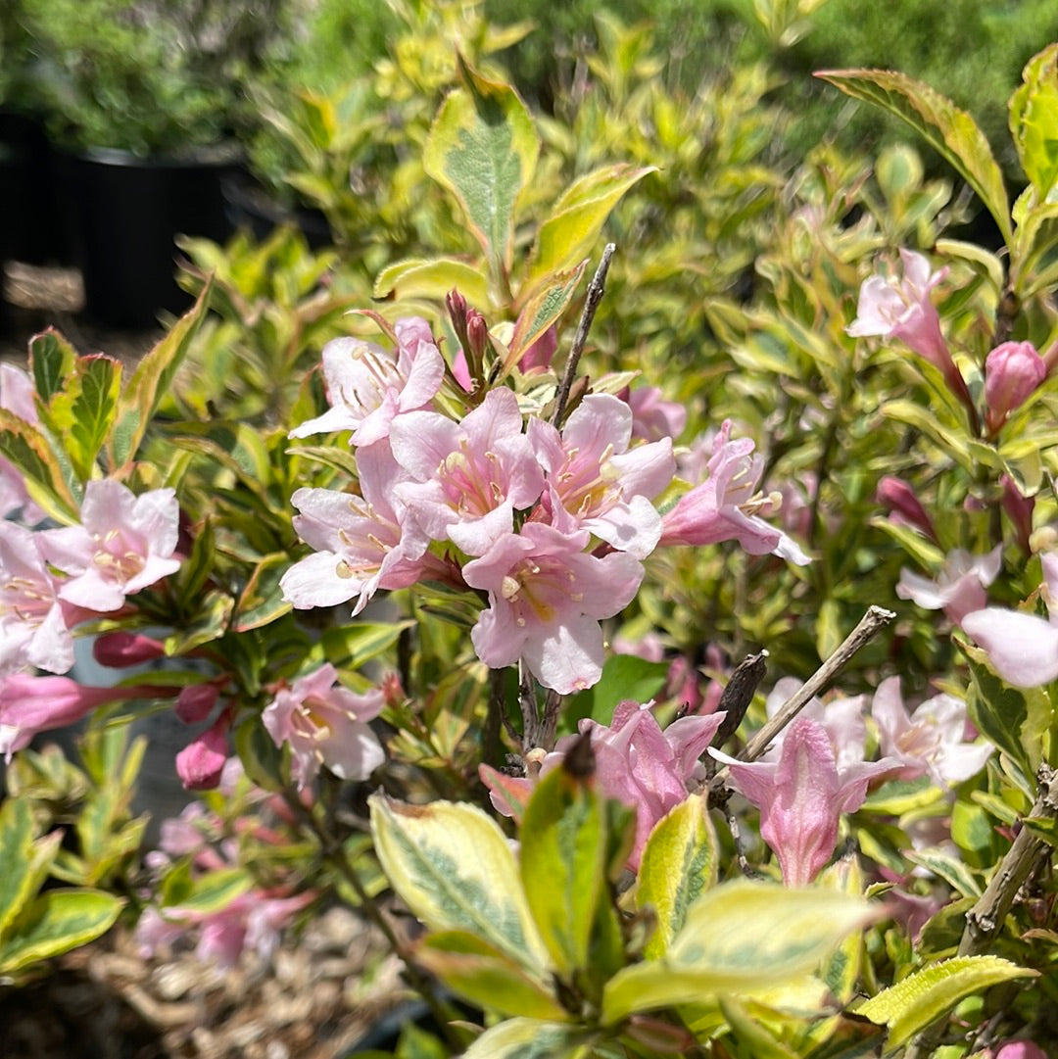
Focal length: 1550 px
> The trumpet-shaped flower @ (803,797) — how wide is it in reality? No need to be exact.
32 millimetres
> The pale pink flower @ (628,765) — how wide is it in reality?
[A] 31 millimetres [B] 5 millimetres [C] 9 millimetres [D] 16 millimetres
A
> depth of the pale pink flower @ (628,765)
[A] 289 millimetres [B] 407 millimetres
A
> Calculate the distance from the pale pink flower @ (628,765) to the trumpet-shaped flower @ (803,797).
[A] 56 millimetres [B] 36 millimetres
B
